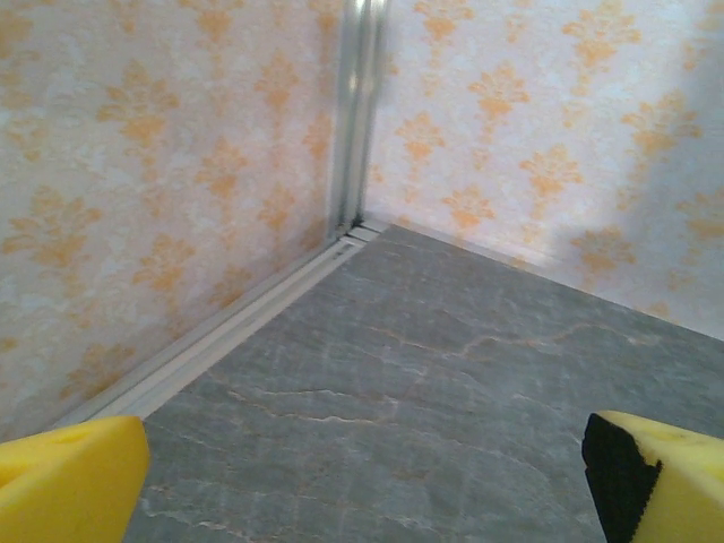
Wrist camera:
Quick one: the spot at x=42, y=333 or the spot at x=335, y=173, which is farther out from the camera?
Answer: The spot at x=335, y=173.
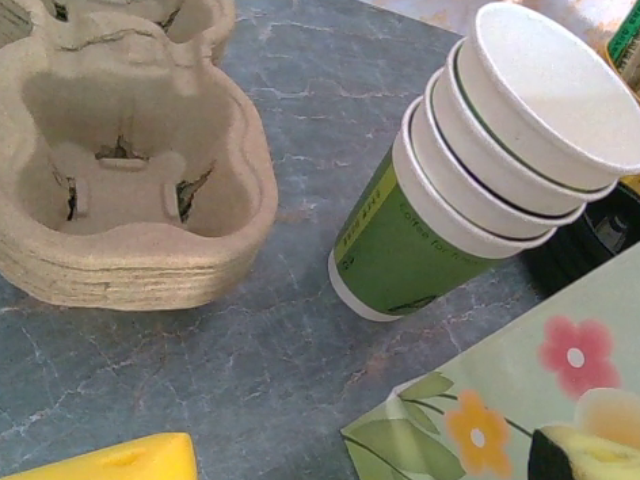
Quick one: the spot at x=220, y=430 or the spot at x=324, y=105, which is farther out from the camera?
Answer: The spot at x=324, y=105.
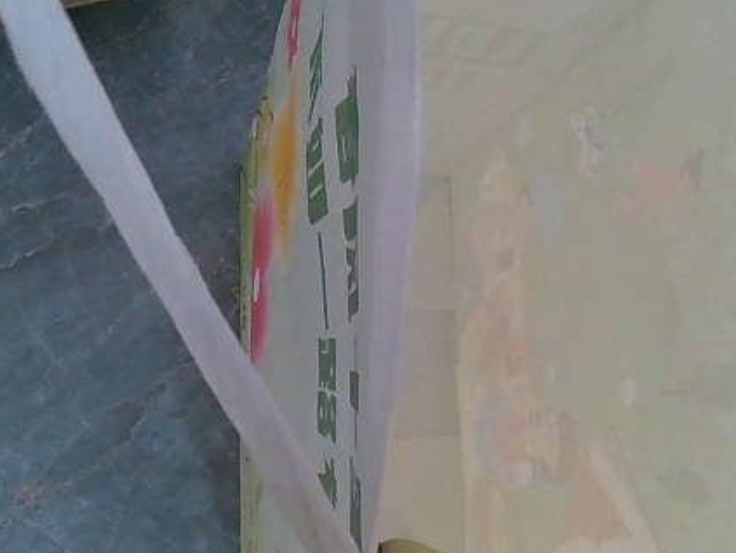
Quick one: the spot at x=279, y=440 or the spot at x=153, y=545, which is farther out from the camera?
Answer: The spot at x=153, y=545.
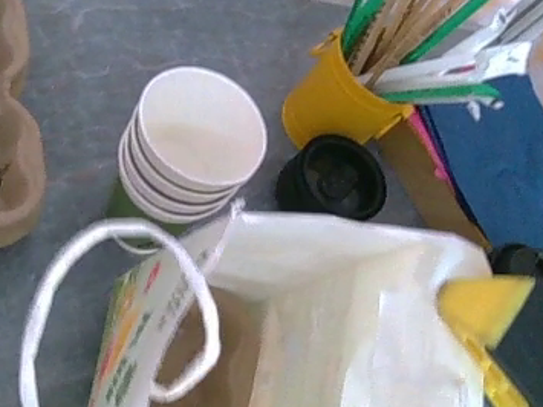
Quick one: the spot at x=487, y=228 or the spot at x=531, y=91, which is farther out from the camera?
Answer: The spot at x=531, y=91.
